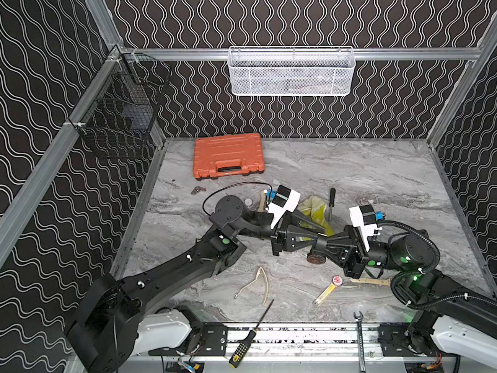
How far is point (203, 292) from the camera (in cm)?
84.6
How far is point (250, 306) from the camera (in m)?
0.821
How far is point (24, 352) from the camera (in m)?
0.608
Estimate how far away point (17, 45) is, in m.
0.585
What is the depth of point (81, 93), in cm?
78.5
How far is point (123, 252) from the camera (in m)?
0.970
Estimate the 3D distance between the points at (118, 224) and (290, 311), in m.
0.646
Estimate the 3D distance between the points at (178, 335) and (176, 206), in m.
0.501
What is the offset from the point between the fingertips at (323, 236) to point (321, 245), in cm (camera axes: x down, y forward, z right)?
1.5, -2.0, -0.7
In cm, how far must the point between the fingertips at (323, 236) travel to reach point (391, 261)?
15.2
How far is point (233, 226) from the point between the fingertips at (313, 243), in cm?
17.2
